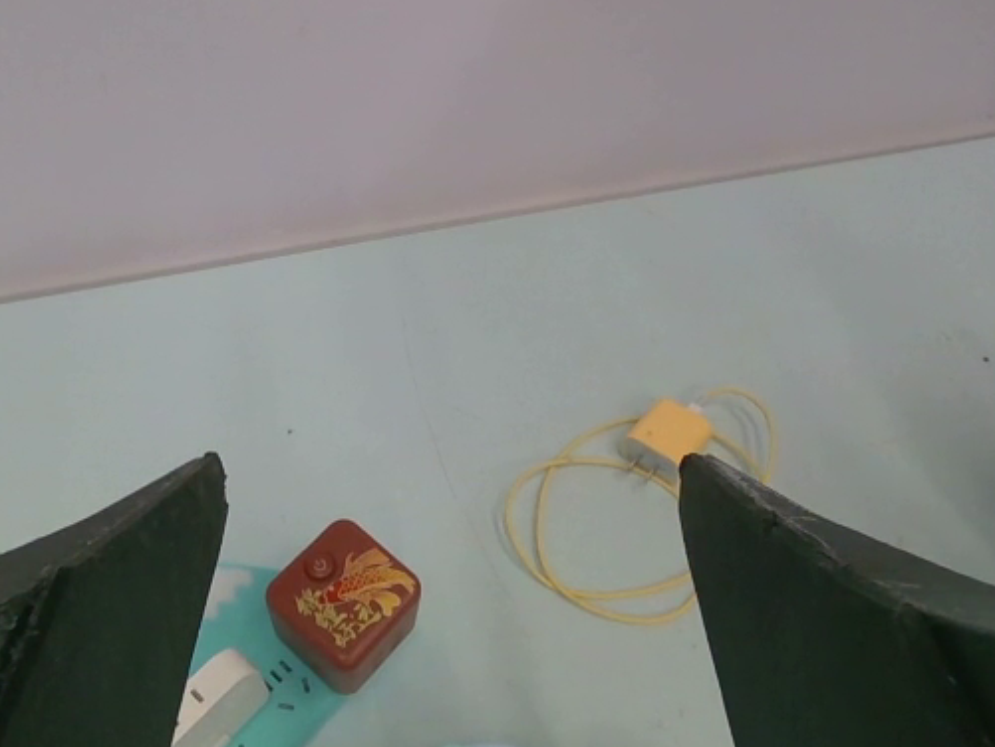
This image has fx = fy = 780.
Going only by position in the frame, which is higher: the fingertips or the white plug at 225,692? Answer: the fingertips
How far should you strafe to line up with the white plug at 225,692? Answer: left 9.9 centimetres
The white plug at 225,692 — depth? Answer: around 33.1 centimetres
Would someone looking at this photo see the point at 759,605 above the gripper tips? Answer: no
